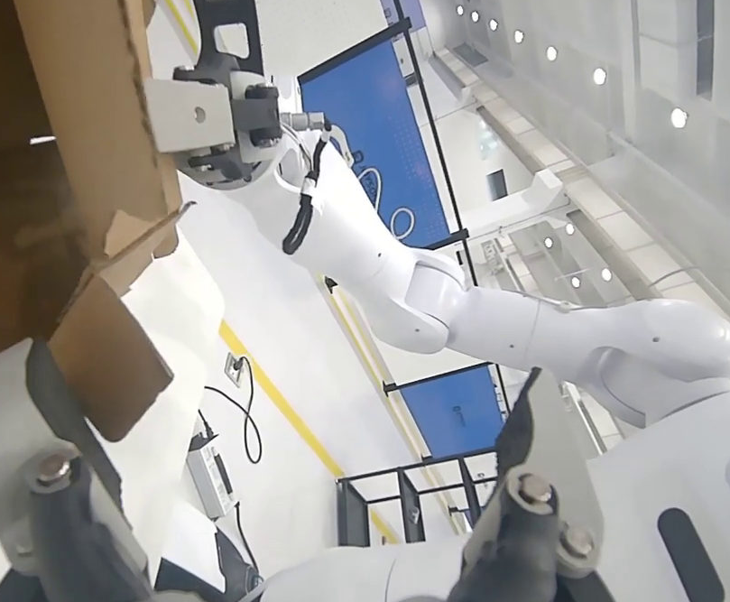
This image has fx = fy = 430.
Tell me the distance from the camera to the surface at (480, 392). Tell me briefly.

The depth at the surface at (480, 392) is 4038 mm.

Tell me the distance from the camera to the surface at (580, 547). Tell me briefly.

The depth at the surface at (580, 547) is 77 mm.

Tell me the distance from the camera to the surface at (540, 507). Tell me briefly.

The depth at the surface at (540, 507) is 79 mm.

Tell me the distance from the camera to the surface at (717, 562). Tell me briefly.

The depth at the surface at (717, 562) is 277 mm.

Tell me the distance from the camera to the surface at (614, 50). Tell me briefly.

The depth at the surface at (614, 50) is 5091 mm.

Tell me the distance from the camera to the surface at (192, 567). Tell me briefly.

The depth at the surface at (192, 567) is 724 mm.

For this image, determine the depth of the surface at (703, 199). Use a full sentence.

The surface at (703, 199) appears at a camera distance of 4719 mm.

